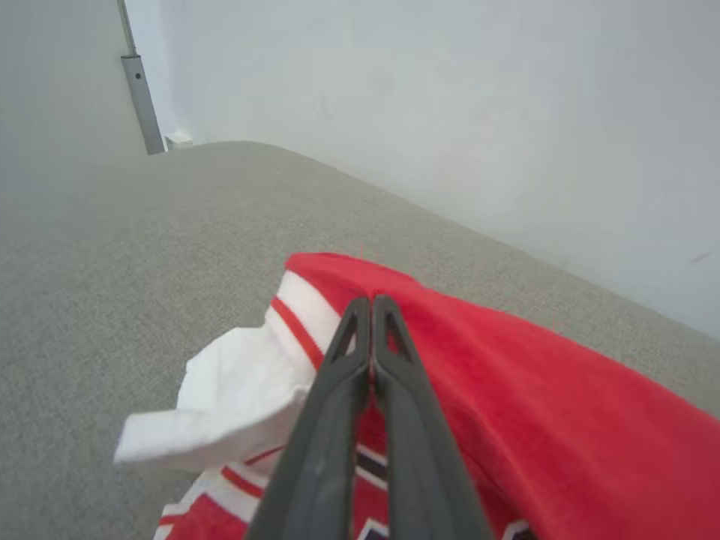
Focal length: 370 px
- Which of the two, the point at column 115, row 49 or the point at column 15, row 508, is further from the camera? Tell me briefly.
- Looks like the point at column 115, row 49.
- Which of the two, the point at column 652, row 344 or the point at column 634, row 261, is further from the camera? Tell me briefly.
- Looks like the point at column 634, row 261.
- Which of the two, the point at column 141, row 210 or the point at column 436, row 145, is further from the camera? Tell me briefly.
- Looks like the point at column 436, row 145.
